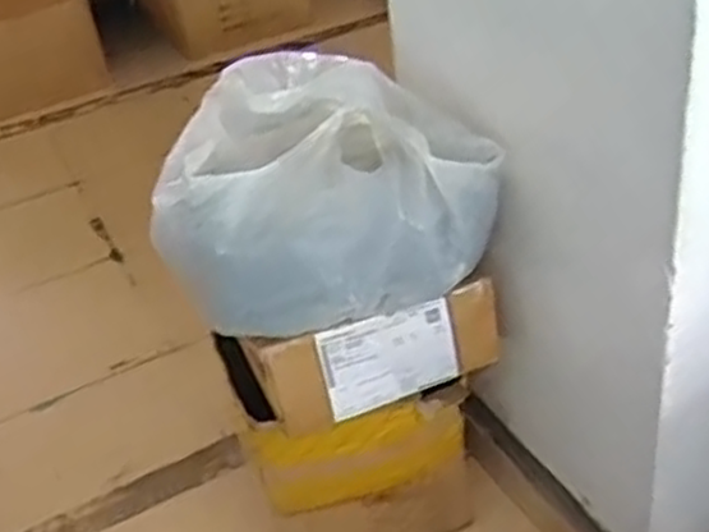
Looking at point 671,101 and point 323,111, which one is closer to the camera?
point 671,101

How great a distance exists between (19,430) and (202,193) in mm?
1044

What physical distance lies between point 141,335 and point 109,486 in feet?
1.354

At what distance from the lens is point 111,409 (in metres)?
2.034

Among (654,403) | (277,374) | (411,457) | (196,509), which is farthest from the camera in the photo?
(196,509)

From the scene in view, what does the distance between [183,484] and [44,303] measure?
86.1 centimetres

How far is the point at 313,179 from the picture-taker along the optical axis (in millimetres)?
1260

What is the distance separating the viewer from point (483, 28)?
50.00 inches

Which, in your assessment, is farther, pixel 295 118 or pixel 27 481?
pixel 27 481

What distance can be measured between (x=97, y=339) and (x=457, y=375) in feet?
3.677

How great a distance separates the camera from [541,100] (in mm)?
1185

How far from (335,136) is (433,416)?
46.2 cm

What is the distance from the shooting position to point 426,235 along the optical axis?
1.264m

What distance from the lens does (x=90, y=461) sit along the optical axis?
194.0 cm

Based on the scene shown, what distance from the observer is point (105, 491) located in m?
1.883

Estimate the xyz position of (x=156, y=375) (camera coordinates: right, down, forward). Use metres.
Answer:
(-0.438, 0.242, 2.072)

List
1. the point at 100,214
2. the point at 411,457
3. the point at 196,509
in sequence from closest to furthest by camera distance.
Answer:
the point at 411,457, the point at 196,509, the point at 100,214

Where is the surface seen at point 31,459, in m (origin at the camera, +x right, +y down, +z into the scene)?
(-0.680, 0.408, 1.986)

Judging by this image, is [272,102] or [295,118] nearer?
[272,102]

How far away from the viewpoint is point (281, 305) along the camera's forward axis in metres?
1.271

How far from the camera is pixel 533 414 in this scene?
1492 mm

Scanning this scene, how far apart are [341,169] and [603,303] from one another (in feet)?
1.284

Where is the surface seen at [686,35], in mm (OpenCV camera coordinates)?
(330, -229, 905)
